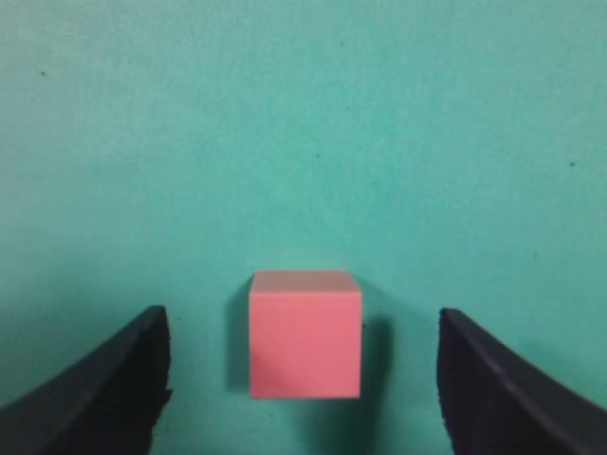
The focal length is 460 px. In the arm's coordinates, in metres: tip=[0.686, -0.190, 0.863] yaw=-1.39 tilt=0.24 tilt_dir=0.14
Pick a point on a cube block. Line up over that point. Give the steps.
Cube block: at (303, 334)
Going straight down, the gripper lands at: (298, 277)
Gap right in the image ≈ 0.002 m
Gap up in the image ≈ -0.016 m
Image right, in the arm's axes = (cos(yaw), sin(yaw)) = (cos(-1.39), sin(-1.39)) = (0.180, -0.984)
Image up, in the arm's axes = (-sin(yaw), cos(yaw)) = (0.984, 0.180)
Move = gap right · image right + gap up · image up = 0.002 · (0.180, -0.984) + (-0.016) · (0.984, 0.180) = (-0.015, -0.005) m
Goal = tip + move = (0.686, -0.190) + (-0.015, -0.005) = (0.671, -0.195) m
Distance to move = √((-0.015)² + (-0.005)²) = 0.016 m
Lined up before the move (within 0.02 m)? 0.016 < 0.02, so yes
